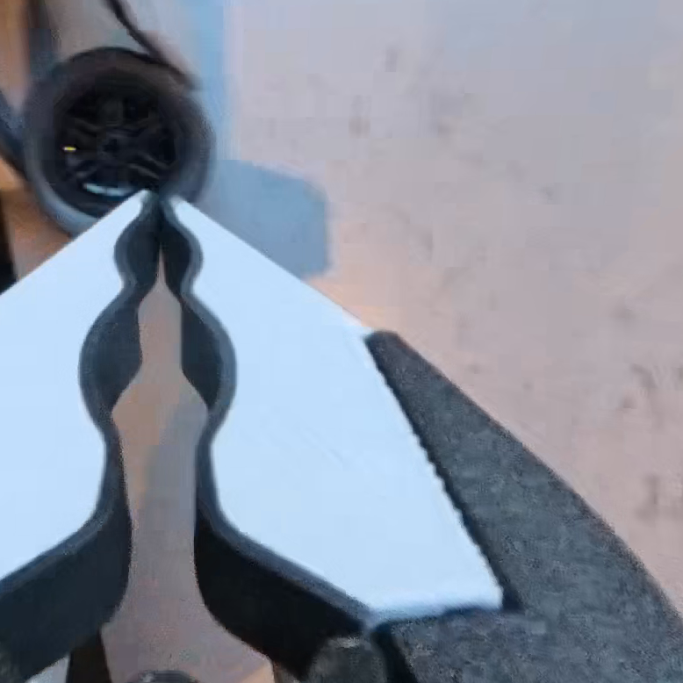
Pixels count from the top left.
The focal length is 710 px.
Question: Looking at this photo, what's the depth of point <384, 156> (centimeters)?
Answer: 18.0 cm.

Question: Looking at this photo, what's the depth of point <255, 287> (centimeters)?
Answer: 10.7 cm.

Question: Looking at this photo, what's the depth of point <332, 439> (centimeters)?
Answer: 8.5 cm.

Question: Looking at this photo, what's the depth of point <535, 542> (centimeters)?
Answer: 7.9 cm.

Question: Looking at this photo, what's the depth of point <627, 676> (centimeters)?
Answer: 7.0 cm.

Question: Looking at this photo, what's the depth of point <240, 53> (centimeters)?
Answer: 16.7 cm.

